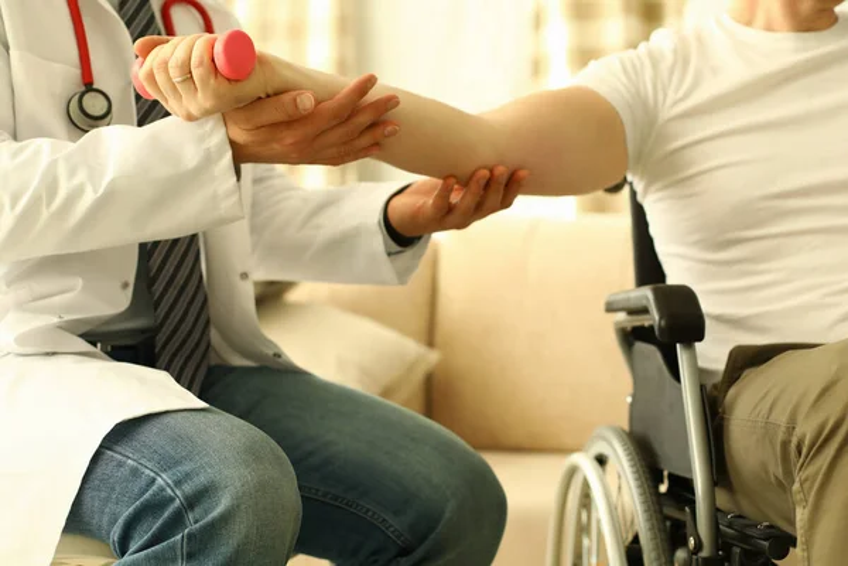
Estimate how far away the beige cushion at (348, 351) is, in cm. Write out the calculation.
Opposite edges: (258, 313), (431, 370)
Real span ≈ 29.3 cm
Span in the image = √((431 - 258)² + (370 - 313)²) = 182 px
Focal length ≈ 2030 px
Depth = focal length × real span / span in the image = 2030 × 29.3 / 182 = 326.8 cm
